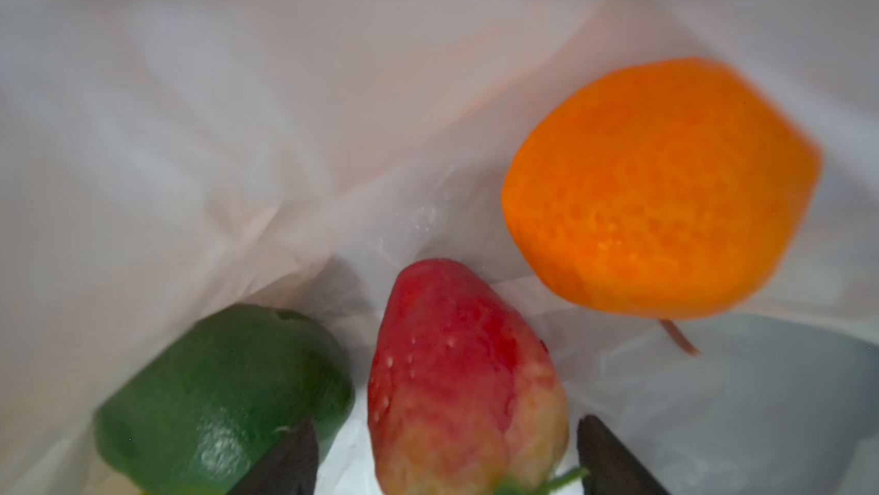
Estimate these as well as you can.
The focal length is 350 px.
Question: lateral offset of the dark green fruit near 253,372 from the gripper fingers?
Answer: 6.3 cm to the left

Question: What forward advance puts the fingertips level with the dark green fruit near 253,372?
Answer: 1.8 cm

